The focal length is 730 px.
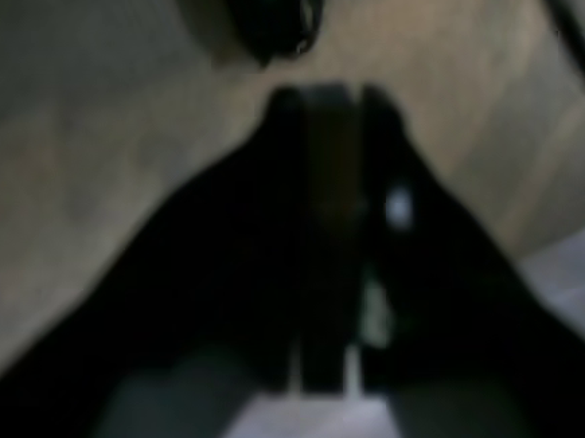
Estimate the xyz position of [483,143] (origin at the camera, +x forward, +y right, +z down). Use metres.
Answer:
(0.969, 0.257, -0.103)

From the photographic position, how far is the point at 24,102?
27.50 inches

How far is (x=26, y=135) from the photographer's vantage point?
28.37 inches

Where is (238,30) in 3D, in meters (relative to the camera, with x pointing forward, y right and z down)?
(0.722, -0.053, -0.189)

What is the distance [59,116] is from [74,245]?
0.162 m

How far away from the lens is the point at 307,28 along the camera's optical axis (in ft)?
2.341

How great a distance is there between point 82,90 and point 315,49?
24.4 cm

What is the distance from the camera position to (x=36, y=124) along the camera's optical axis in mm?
717

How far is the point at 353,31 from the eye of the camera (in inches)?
30.92

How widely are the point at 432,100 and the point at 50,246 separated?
0.475 m

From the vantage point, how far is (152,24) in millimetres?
700

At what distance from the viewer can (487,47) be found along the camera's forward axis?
0.868 meters

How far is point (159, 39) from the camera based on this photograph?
0.712 metres

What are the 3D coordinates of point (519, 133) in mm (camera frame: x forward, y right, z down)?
(984, 311, -117)

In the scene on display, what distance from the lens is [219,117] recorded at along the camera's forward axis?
2.599 feet
